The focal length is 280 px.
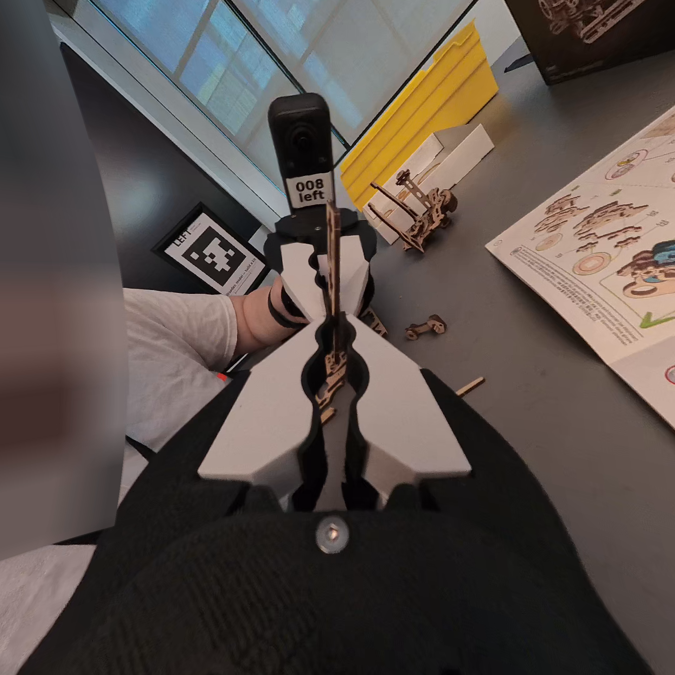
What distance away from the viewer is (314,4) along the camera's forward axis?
2.111 meters

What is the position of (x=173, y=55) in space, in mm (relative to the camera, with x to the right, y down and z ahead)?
(-1317, -2260, 2269)

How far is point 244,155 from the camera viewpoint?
8.589ft

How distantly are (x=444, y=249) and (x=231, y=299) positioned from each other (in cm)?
34.9

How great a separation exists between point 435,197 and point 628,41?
0.179 meters

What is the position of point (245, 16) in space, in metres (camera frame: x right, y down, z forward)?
(-0.695, -2.433, 2.148)

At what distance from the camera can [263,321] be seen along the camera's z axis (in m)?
0.452

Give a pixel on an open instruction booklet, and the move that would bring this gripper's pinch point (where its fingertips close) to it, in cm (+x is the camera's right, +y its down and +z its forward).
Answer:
[602, 263], offset (13.3, -2.4, -1.3)

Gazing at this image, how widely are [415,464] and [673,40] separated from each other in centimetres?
37.2

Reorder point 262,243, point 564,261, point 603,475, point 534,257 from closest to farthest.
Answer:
point 603,475, point 564,261, point 534,257, point 262,243

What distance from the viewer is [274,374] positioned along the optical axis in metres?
0.093

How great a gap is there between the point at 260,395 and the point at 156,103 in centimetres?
333.4

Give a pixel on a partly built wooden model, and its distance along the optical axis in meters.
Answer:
(422, 219), 0.336 meters

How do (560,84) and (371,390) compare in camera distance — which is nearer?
(371,390)

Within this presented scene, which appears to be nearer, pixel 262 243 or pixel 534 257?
pixel 534 257

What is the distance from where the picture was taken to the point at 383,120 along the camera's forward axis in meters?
0.636

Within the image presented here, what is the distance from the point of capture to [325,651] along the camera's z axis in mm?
38

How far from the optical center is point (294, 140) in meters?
0.213

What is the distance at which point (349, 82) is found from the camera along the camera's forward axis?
7.723 feet

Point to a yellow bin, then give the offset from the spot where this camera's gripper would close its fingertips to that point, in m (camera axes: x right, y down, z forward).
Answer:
[420,146], offset (0.146, -0.321, 0.342)

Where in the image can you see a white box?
(460, 146)

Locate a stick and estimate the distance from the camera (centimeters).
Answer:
[471, 385], 16.9 centimeters
